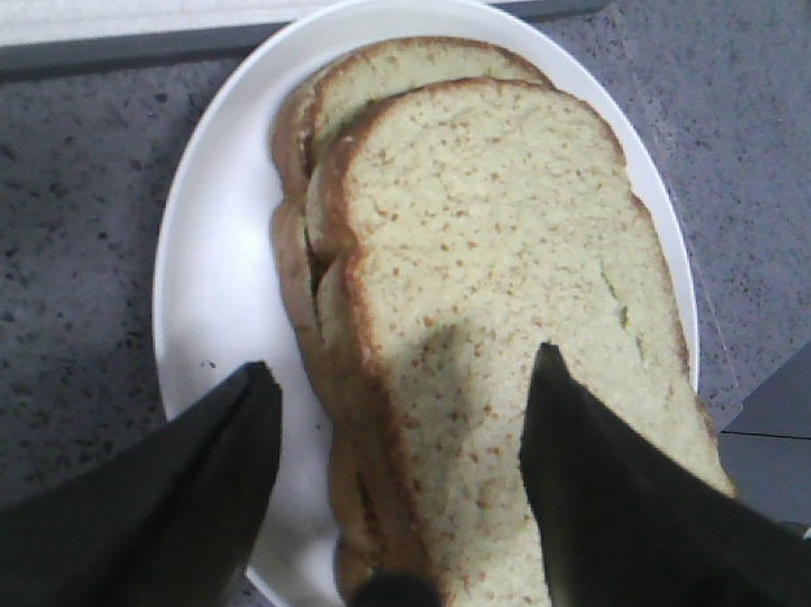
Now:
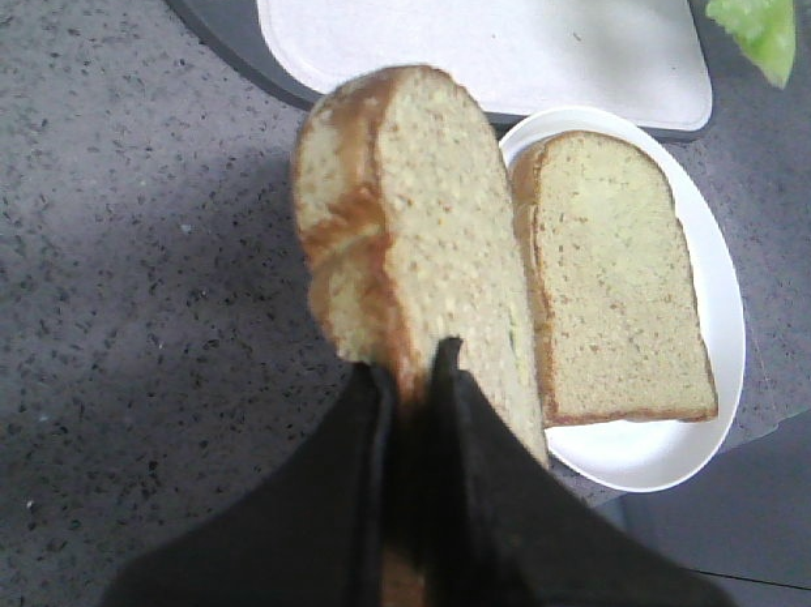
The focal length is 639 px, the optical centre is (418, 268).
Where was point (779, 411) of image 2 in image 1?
[743, 387]
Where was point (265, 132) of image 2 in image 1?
out of view
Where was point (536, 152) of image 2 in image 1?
[301, 104]
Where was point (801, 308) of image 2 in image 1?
[766, 228]
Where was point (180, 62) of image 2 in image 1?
out of view
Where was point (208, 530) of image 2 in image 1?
on the gripper
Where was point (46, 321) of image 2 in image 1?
out of view
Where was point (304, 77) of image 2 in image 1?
out of view
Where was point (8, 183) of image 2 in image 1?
out of view
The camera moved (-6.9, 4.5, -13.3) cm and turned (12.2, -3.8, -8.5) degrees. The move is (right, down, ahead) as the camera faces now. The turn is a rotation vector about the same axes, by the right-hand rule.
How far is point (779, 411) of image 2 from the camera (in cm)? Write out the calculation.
Same point in image 1: (743, 387)
Lens distortion: small
With the camera's turn undone = (743, 387) rotated by (-12.2, 3.8, 8.5) degrees = (791, 601)
Disparity in y = 601 - 411 = 190 px
Pixels from centre = 601 - 268 = 333 px
Depth = (focal length × move down - pixels from centre × move ahead) / disparity = (639 × 4.5 - 333 × (-13.3)) / 190 = (2875.5 - (-4428.9)) / 190 = 7304.4 / 190 = 38.4 cm
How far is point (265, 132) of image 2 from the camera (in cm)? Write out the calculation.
Same point in image 1: out of view, so can't triangulate
Depth by eye ≈ 25.0 cm
